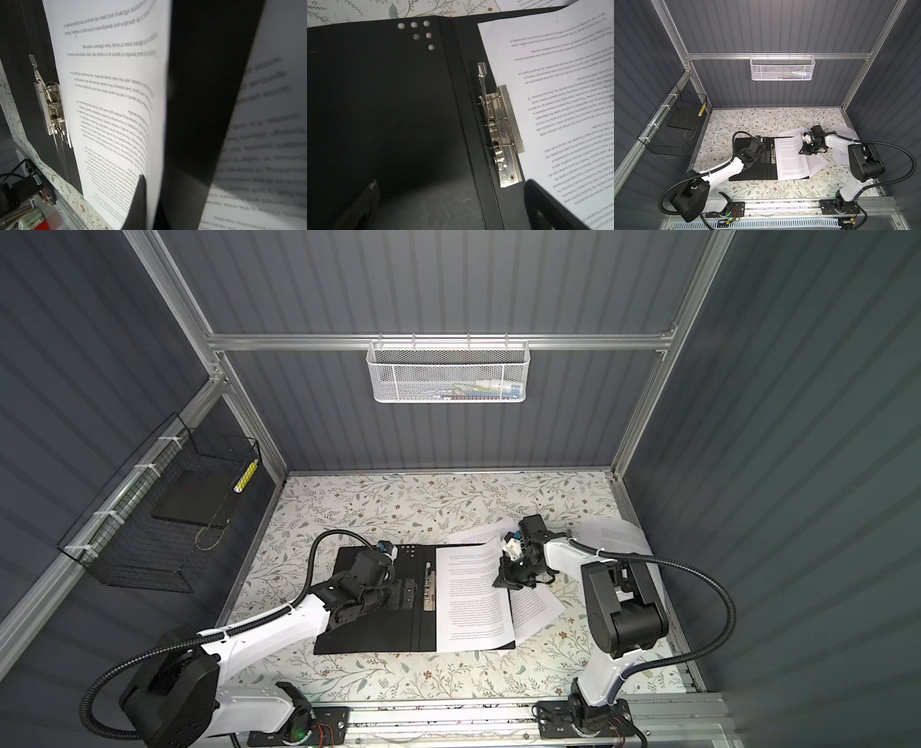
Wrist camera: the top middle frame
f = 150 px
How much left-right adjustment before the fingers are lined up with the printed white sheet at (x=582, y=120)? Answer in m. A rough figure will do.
Right by 0.18 m.
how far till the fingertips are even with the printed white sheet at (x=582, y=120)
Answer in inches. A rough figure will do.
~4 in.
